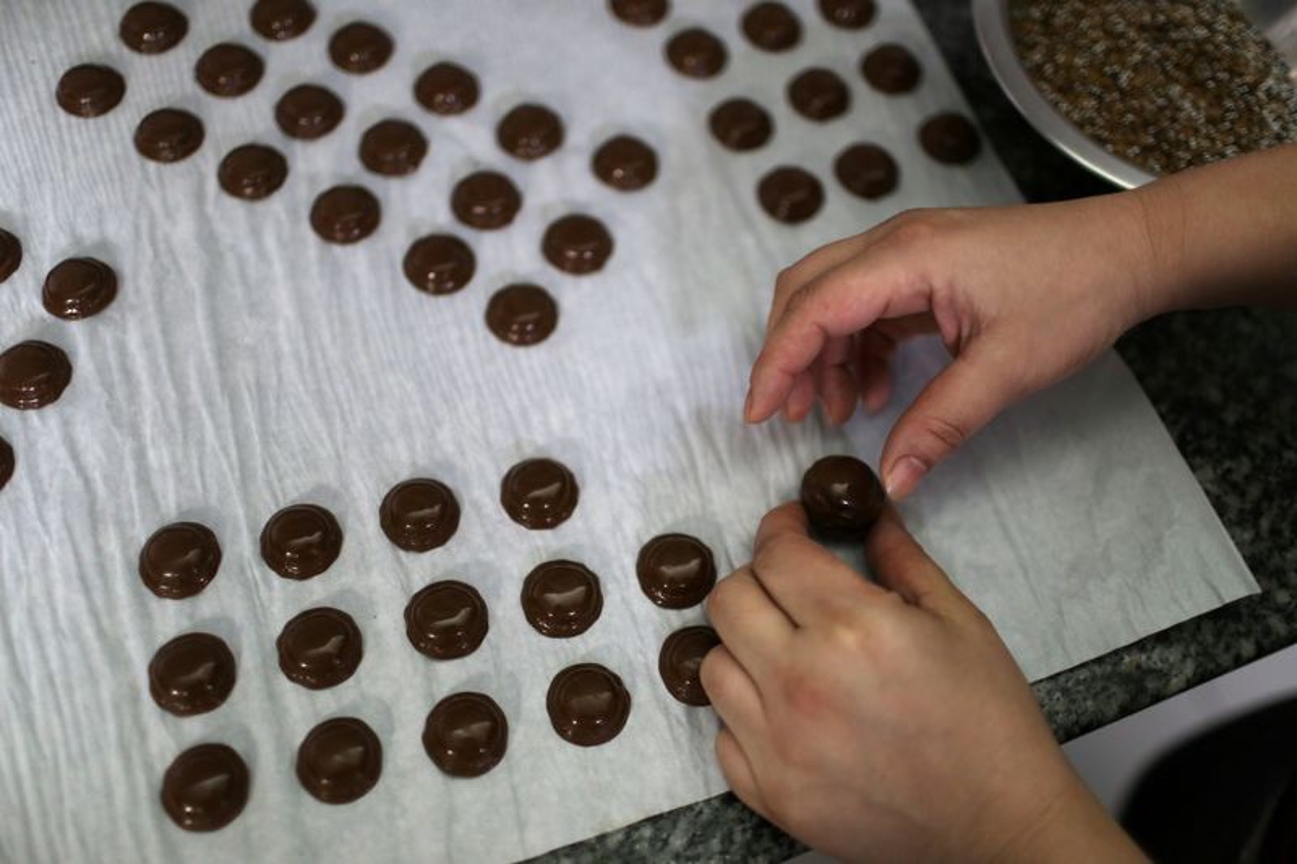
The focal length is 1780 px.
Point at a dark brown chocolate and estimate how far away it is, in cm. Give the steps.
Pixel: (192, 675)
Endpoints: (153, 699), (229, 649)
Span in the image = sqrt((229 - 153)**2 + (699 - 649)**2) = 91 px
Physical span ~ 2.9 cm
Depth = focal length * physical span / span in the image = 1780 * 2.9 / 91 = 56.7 cm
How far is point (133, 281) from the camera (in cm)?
63.8
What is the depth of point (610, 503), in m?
0.613
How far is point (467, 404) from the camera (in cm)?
62.9
